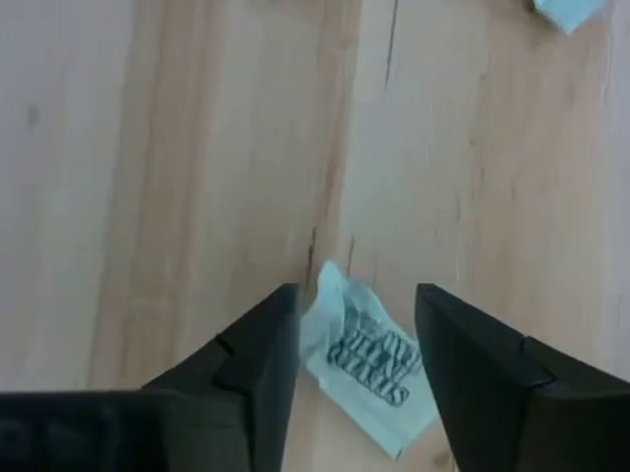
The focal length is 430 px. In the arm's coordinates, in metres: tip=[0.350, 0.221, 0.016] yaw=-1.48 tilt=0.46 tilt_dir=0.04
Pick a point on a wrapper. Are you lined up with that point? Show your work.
Wrapper: pixel (366, 354)
Where the gripper would land: (361, 303)
Gap right in the picture ~ 0.002 m
Gap up in the picture ~ -0.014 m
Picture right, in the arm's axes = (cos(yaw), sin(yaw)) = (cos(-1.48), sin(-1.48)) = (0.091, -0.996)
Picture up, in the arm's axes = (-sin(yaw), cos(yaw)) = (0.996, 0.091)
Move = gap right * picture right + gap up * picture up = 0.002 * (0.091, -0.996) + (-0.014) * (0.996, 0.091) = (-0.014, -0.003) m
Goal = tip + move = (0.350, 0.221) + (-0.014, -0.003) = (0.336, 0.218) m
Length of the move = sqrt((-0.014)**2 + (-0.003)**2) = 0.014 m
Lined up (within 0.02 m)? 0.014 < 0.02, so yes
